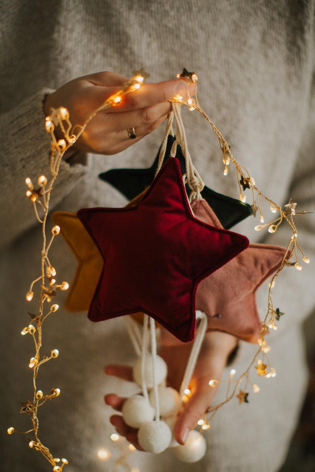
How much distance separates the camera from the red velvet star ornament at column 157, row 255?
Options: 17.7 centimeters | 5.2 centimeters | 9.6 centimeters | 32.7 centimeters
32.7 centimeters

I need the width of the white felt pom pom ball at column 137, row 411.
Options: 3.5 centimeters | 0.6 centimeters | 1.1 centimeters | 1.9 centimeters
3.5 centimeters

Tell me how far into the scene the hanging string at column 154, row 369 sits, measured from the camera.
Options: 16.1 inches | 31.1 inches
16.1 inches

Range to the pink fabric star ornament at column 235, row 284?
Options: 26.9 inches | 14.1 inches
14.1 inches

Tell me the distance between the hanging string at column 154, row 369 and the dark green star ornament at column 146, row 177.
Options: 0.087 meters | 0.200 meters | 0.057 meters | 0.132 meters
0.200 meters

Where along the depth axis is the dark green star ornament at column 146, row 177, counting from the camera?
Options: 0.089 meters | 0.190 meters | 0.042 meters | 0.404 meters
0.404 meters

